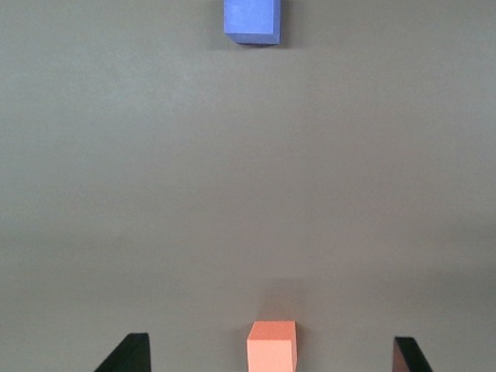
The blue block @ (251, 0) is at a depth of 48.1 centimeters.
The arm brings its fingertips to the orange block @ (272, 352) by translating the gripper 2.6 centimeters to the left, 19.5 centimeters down and 36.8 centimeters forward.
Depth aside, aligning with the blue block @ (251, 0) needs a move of 4.6 centimeters to the left and 24.5 centimeters up.
